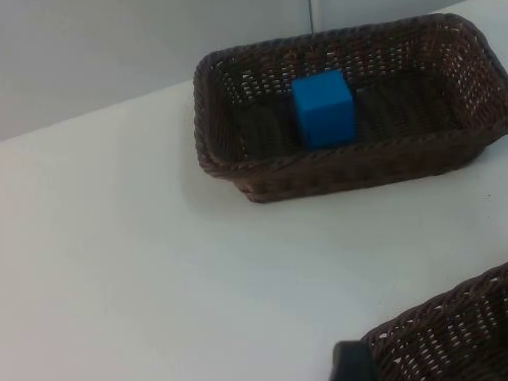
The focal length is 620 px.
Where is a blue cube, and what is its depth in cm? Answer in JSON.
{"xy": [325, 109], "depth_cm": 58.4}
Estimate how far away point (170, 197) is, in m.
0.620
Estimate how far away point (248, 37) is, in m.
0.743
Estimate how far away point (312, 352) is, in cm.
49.0
